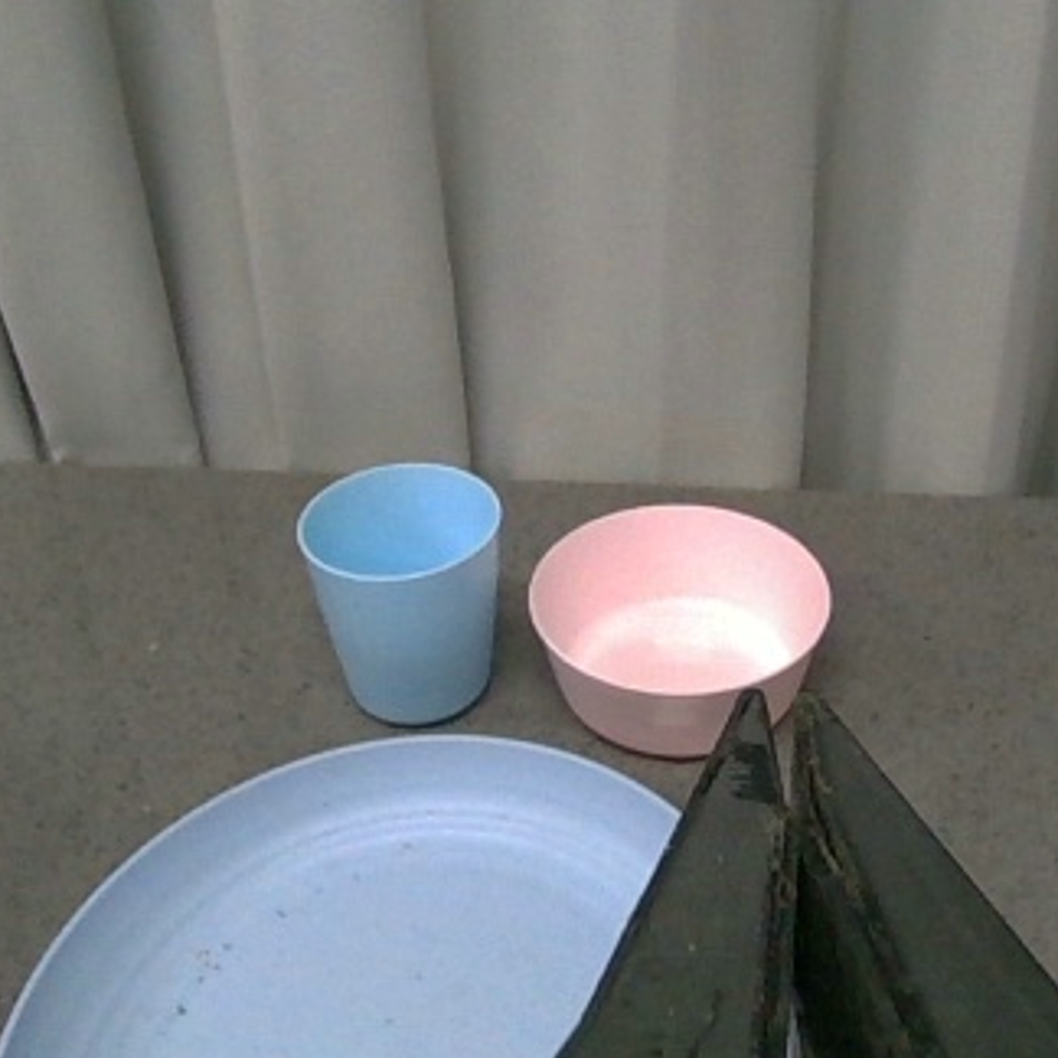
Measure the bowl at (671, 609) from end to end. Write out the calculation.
True size ~ 11.4 cm
Opposite edges: (540, 630), (821, 630)
Size in the image = 821 - 540 = 281 px
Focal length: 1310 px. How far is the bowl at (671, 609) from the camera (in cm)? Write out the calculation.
Distance from the camera = focal length * true size / size in the image = 1310 * 11.4 / 281 = 53.1 cm
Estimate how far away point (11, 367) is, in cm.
67.4
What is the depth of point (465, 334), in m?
0.66
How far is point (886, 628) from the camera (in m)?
0.57
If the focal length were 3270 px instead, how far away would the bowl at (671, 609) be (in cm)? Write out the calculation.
Distance from the camera = focal length * true size / size in the image = 3270 * 11.4 / 281 = 132.7 cm
